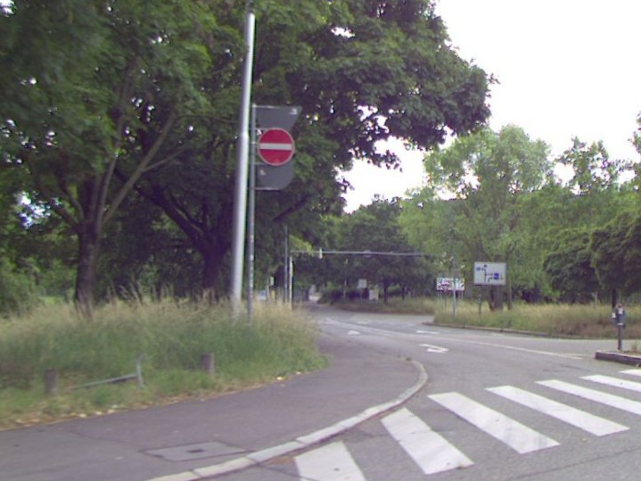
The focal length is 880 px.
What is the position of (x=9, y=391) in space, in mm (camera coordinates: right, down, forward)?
(-3471, 1628, 10079)

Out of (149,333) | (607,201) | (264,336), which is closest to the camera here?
(149,333)

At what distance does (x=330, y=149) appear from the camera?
73.4 ft

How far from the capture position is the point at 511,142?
64.5m

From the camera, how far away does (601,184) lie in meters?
55.5

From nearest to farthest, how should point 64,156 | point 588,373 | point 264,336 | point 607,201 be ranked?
point 588,373, point 264,336, point 64,156, point 607,201

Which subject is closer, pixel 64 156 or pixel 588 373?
pixel 588 373

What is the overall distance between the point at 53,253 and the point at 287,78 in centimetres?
759

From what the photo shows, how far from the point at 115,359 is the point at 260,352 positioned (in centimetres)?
267

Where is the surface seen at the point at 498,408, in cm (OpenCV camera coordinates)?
(211, 190, 1030)

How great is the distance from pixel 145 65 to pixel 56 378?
7080 mm

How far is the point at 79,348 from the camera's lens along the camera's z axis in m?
11.9

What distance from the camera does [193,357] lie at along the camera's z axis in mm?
12785

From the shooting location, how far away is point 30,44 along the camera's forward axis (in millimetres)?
10208

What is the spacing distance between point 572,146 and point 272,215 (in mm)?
35779

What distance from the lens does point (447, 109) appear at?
842 inches

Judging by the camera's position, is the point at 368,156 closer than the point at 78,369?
No

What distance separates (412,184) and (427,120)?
4625 cm

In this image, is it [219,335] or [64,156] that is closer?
[219,335]

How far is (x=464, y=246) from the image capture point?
7151 centimetres

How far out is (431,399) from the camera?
1132cm

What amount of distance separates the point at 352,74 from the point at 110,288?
499 inches

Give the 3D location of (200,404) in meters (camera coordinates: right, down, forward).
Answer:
(-1.30, 1.73, 9.71)
